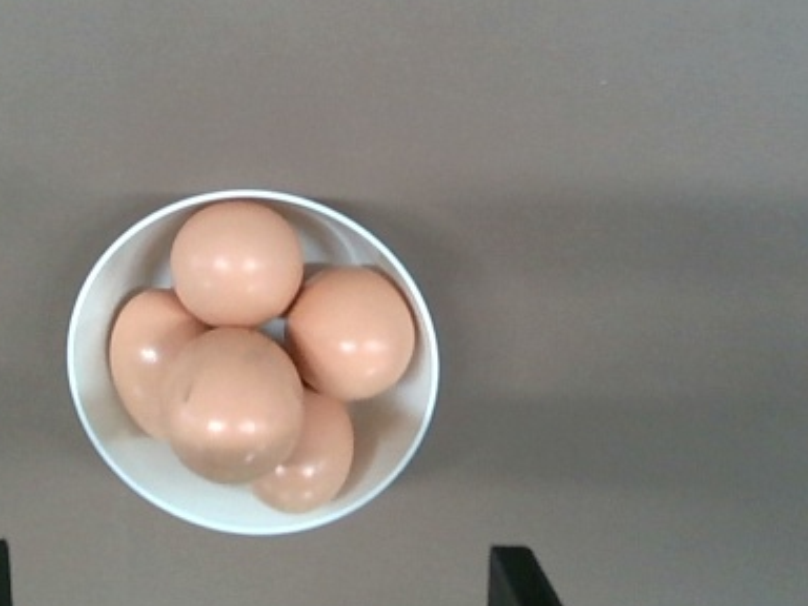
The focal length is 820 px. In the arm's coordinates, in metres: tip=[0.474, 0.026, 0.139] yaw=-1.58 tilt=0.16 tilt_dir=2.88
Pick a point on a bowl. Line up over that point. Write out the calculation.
Bowl: at (392, 421)
Where the gripper would land: (278, 413)
Error right in the picture ~ 0.035 m
Error up in the picture ~ -0.022 m
Picture right, in the arm's axes = (cos(yaw), sin(yaw)) = (cos(-1.58), sin(-1.58)) = (-0.009, -1.000)
Picture up, in the arm's axes = (-sin(yaw), cos(yaw)) = (1.000, -0.009)
Move = error right * picture right + error up * picture up = 0.035 * (-0.009, -1.000) + (-0.022) * (1.000, -0.009) = (-0.022, -0.035) m
Goal = tip + move = (0.474, 0.026) + (-0.022, -0.035) = (0.452, -0.009) m
Distance to move = sqrt((-0.022)**2 + (-0.035)**2) = 0.041 m
Lined up already (within 0.02 m)? 0.041 >= 0.02, so no
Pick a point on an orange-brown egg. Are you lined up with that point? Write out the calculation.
Orange-brown egg: at (350, 320)
Where the gripper would land: (278, 413)
Error right in the picture ~ 0.021 m
Error up in the picture ~ 0.018 m
Picture right, in the arm's axes = (cos(yaw), sin(yaw)) = (cos(-1.58), sin(-1.58)) = (-0.009, -1.000)
Picture up, in the arm's axes = (-sin(yaw), cos(yaw)) = (1.000, -0.009)
Move = error right * picture right + error up * picture up = 0.021 * (-0.009, -1.000) + 0.018 * (1.000, -0.009) = (0.018, -0.021) m
Goal = tip + move = (0.474, 0.026) + (0.018, -0.021) = (0.492, 0.005) m
Distance to move = sqrt(0.018**2 + (-0.021)**2) = 0.028 m
Lined up (within 0.02 m)? 0.028 >= 0.02, so no
